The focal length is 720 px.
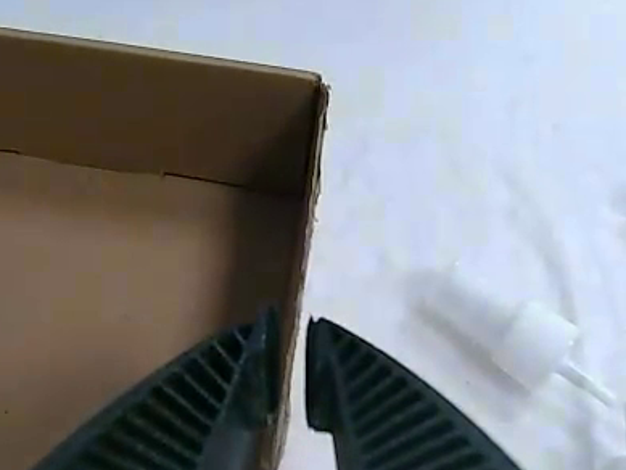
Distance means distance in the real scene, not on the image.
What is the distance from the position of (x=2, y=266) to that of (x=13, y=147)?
0.147ft

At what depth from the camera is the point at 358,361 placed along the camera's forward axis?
120 millimetres

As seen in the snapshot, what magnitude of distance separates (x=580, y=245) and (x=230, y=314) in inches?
4.82

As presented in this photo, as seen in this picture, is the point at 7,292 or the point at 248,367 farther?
the point at 7,292

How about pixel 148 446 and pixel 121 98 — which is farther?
pixel 121 98

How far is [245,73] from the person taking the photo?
0.207 m

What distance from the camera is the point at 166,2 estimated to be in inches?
12.26

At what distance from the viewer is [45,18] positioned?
0.984 feet

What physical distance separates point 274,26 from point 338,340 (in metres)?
0.211

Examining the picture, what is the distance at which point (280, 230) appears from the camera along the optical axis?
0.782 feet

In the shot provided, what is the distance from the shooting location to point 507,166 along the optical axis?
269 millimetres

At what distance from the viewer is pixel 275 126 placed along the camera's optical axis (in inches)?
8.78

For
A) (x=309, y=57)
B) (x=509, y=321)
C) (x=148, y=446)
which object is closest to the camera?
(x=148, y=446)

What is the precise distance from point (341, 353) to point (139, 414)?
0.035 metres

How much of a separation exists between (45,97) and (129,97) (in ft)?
0.088

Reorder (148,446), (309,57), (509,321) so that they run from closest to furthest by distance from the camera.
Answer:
1. (148,446)
2. (509,321)
3. (309,57)

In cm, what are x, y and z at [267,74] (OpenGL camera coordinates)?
(-1.3, 4.6, -20.6)

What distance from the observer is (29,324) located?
0.212 meters

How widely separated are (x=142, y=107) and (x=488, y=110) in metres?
0.139

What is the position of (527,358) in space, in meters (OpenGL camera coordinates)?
(0.060, -0.035, -0.204)

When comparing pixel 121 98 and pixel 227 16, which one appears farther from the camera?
pixel 227 16

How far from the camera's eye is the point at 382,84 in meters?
0.291

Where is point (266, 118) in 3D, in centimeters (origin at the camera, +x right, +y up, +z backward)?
(-1.4, 3.6, -22.0)
